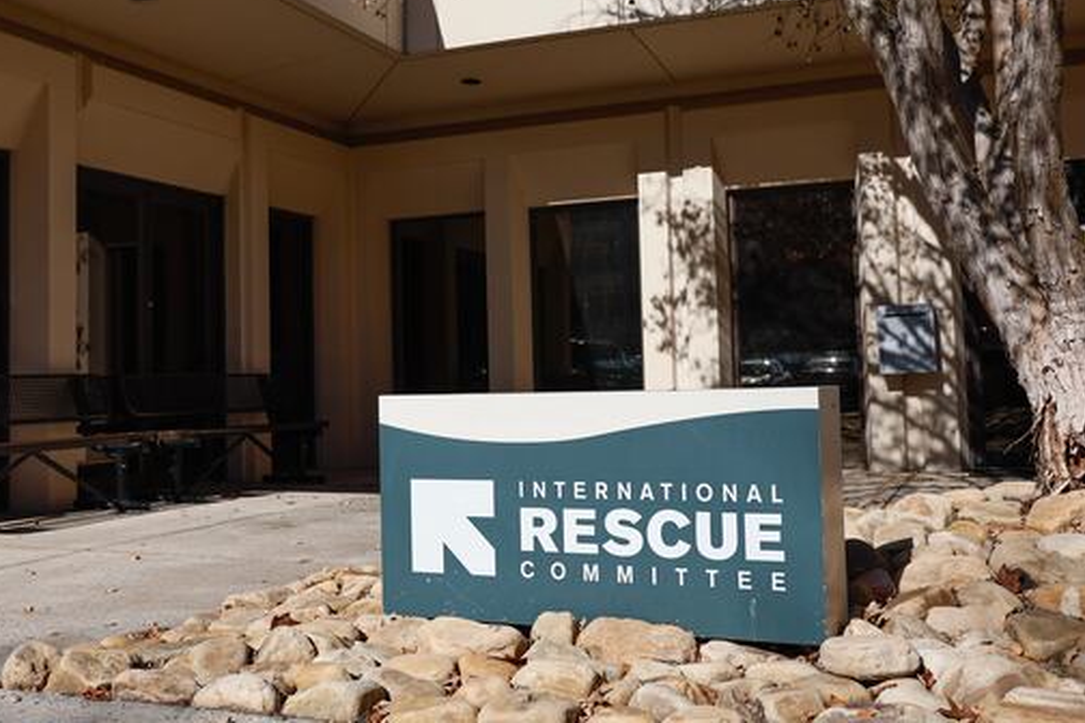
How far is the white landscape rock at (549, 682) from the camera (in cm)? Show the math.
Edge pixels: (518, 670), (596, 684)
Physical span ≈ 25.1 cm
Apparent span = √((596 − 518)² + (684 − 670)²) = 79 px
Focal length ≈ 1230 px
Depth = focal length × physical span ÷ apparent span = 1230 × 25.1 ÷ 79 = 390.8 cm
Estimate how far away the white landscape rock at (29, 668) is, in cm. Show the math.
Edge pixels: (0, 685), (59, 650)
Physical span ≈ 23.8 cm
Apparent span = √((59 − 0)² + (685 − 650)²) = 69 px
Depth = focal length × physical span ÷ apparent span = 1230 × 23.8 ÷ 69 = 424.3 cm
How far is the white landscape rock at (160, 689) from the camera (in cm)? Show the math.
Edge pixels: (112, 682), (197, 689)
Physical span ≈ 28.0 cm
Apparent span = √((197 − 112)² + (689 − 682)²) = 85 px
Depth = focal length × physical span ÷ apparent span = 1230 × 28.0 ÷ 85 = 405.2 cm
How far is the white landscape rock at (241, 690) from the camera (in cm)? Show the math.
Edge pixels: (196, 691), (279, 699)
Physical span ≈ 26.3 cm
Apparent span = √((279 − 196)² + (699 − 691)²) = 83 px
Depth = focal length × physical span ÷ apparent span = 1230 × 26.3 ÷ 83 = 389.7 cm
